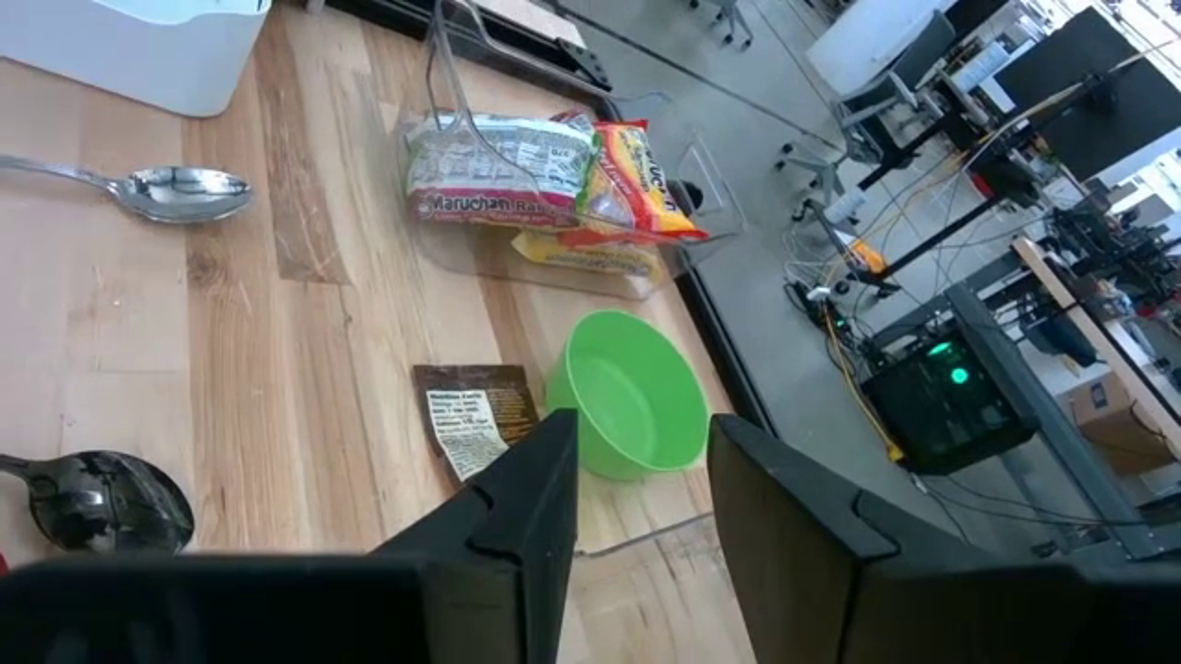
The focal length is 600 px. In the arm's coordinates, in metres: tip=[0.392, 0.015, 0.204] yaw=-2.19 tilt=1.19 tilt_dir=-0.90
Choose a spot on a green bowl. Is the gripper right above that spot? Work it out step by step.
Green bowl: pixel (620, 377)
Spot straight below the gripper: below the image
Error right in the image ≈ 0.157 m
Error up in the image ≈ 0.222 m
Image right, in the arm's axes = (cos(yaw), sin(yaw)) = (cos(-2.19), sin(-2.19)) = (-0.580, -0.814)
Image up, in the arm's axes = (-sin(yaw), cos(yaw)) = (0.814, -0.580)
Move = error right × image right + error up × image up = 0.157 × (-0.580, -0.814) + 0.222 × (0.814, -0.580) = (0.090, -0.257) m
Target = tip + move = (0.392, 0.015) + (0.090, -0.257) = (0.482, -0.242) m
Length of the move = √(0.090² + (-0.257)²) = 0.272 m
Lined up (within 0.02 m)? 0.272 ≥ 0.02, so no
